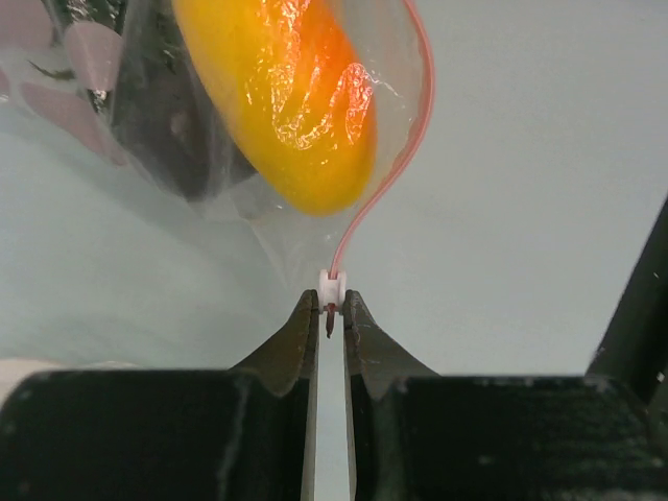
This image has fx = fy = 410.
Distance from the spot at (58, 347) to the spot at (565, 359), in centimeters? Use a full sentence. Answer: The Euclidean distance from the spot at (565, 359) to the spot at (58, 347) measures 33.2 centimeters.
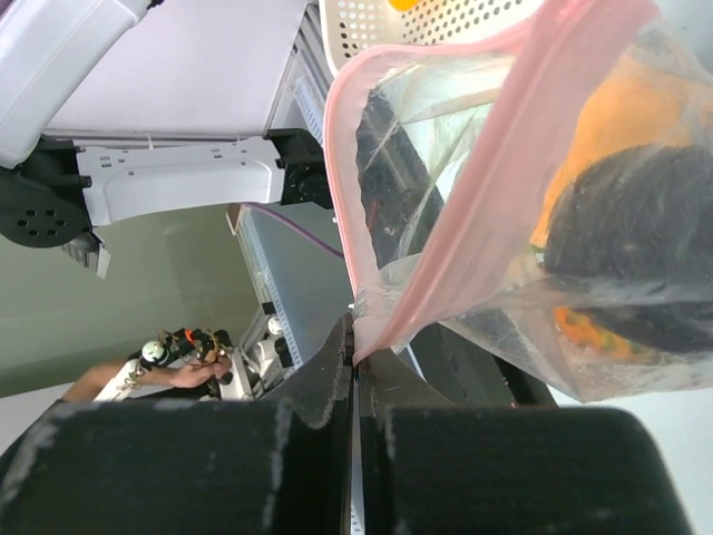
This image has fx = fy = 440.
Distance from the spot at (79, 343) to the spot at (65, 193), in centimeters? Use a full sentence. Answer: The Euclidean distance from the spot at (65, 193) to the spot at (79, 343) measures 155.5 centimeters.
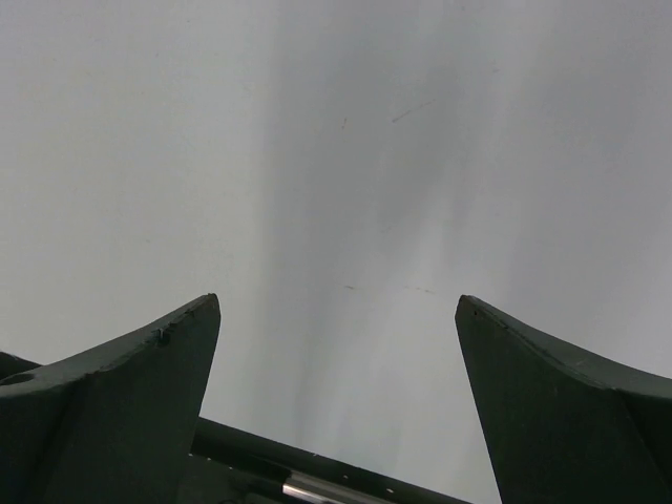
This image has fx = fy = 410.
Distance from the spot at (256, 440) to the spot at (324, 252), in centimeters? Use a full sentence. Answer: The Euclidean distance from the spot at (324, 252) to the spot at (256, 440) measures 20.4 centimeters.
